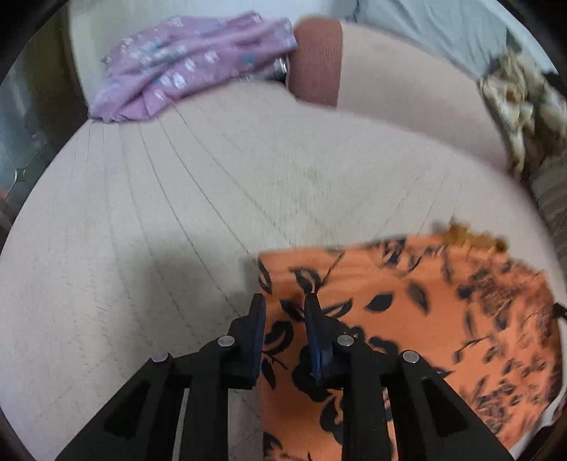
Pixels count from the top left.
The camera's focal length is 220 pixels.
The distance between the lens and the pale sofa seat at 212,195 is 21 cm.
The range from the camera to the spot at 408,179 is 26 cm.
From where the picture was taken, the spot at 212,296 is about 15 cm away.
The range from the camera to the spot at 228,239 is 18 cm.
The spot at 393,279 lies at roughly 14 cm from the camera.
